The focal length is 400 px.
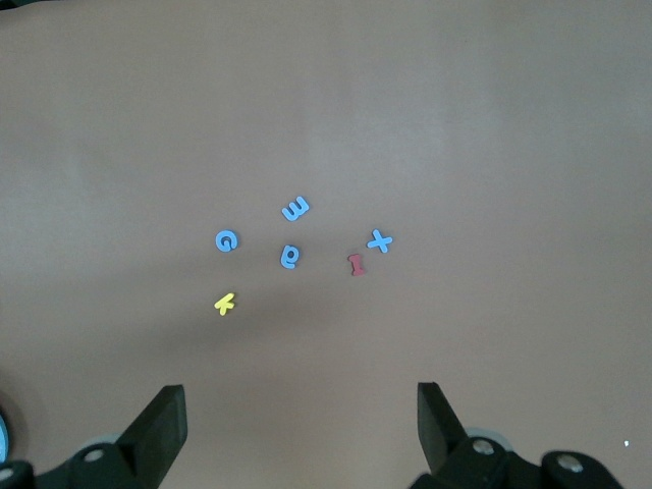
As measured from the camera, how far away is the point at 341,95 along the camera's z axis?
56.9cm

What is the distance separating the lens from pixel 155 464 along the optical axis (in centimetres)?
12.4

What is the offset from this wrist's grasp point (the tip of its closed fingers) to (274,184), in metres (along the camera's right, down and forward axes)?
(-0.068, -0.151, 0.422)

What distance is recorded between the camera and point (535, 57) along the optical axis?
1.842 feet

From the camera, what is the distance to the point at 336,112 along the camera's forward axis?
572 mm

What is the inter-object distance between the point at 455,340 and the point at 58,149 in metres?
0.668

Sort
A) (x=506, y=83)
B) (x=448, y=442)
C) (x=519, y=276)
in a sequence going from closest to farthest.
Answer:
1. (x=448, y=442)
2. (x=506, y=83)
3. (x=519, y=276)

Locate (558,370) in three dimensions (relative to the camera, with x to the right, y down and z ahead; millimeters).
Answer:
(367, 198, 622)

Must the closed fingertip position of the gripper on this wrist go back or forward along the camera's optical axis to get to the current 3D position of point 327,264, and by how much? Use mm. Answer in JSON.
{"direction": "forward", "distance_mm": 437}

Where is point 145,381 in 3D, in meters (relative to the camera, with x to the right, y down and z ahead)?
(-0.291, 0.216, 0.624)

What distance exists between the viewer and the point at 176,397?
142 mm

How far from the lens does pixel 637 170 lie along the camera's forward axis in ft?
1.910

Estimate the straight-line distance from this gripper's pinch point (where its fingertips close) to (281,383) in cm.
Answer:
49.1

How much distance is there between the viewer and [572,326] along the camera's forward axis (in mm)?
613

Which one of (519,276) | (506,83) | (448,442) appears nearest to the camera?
(448,442)

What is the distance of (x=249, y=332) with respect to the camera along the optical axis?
0.614 m

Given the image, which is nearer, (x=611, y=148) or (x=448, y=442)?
(x=448, y=442)

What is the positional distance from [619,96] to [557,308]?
0.324 m

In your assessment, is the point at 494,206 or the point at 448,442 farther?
the point at 494,206

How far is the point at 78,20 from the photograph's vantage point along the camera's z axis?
556 millimetres

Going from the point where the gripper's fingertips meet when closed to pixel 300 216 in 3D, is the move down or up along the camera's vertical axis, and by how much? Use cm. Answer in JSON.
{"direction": "up", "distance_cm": 10.4}

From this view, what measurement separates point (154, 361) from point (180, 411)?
1.747 ft

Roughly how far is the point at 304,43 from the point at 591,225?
50.6 centimetres

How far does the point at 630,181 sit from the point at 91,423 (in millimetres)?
921

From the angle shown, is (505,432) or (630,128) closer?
(630,128)

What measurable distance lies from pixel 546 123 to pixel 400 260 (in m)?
0.292

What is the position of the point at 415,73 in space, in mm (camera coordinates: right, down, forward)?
(126, -248, 565)
